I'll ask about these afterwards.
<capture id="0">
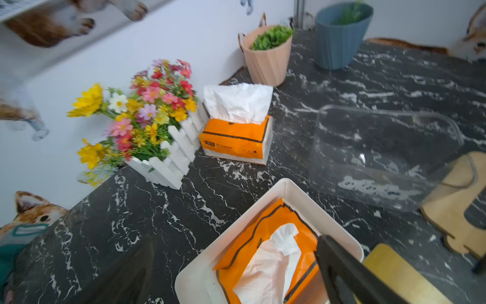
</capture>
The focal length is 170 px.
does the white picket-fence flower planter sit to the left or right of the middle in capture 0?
Left
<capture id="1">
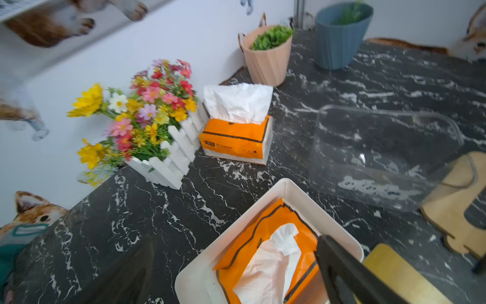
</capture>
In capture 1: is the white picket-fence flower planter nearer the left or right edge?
Left
